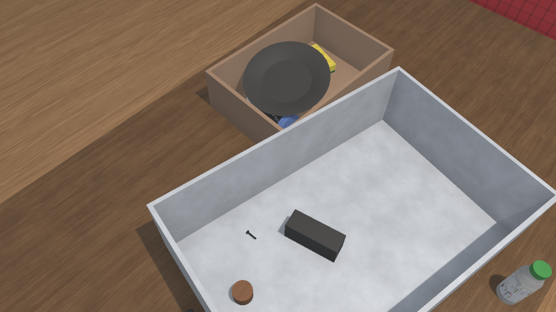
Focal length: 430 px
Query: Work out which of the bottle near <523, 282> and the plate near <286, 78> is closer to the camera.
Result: the bottle
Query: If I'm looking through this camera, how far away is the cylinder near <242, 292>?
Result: about 78.6 cm
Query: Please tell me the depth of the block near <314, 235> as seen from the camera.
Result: about 82.7 cm
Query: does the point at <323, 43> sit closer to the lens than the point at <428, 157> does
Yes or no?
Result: no
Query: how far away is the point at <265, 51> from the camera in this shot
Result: about 104.9 cm
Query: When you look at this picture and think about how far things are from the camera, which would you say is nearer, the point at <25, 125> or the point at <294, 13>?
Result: the point at <294, 13>
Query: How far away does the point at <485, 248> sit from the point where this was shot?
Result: about 87.1 cm
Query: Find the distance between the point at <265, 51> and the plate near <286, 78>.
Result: about 9.1 cm
